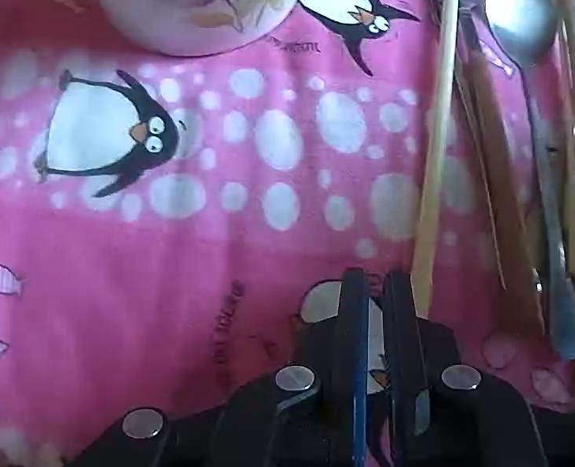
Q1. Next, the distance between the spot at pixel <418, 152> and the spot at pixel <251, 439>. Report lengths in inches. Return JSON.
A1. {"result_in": 4.9}

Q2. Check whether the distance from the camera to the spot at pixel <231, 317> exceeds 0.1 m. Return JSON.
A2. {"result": true}

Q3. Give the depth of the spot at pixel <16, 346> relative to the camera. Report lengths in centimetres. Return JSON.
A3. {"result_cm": 13.3}

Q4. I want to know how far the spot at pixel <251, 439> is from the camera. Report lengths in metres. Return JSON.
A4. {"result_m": 0.071}

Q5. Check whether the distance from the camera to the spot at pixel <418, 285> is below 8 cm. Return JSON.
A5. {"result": false}

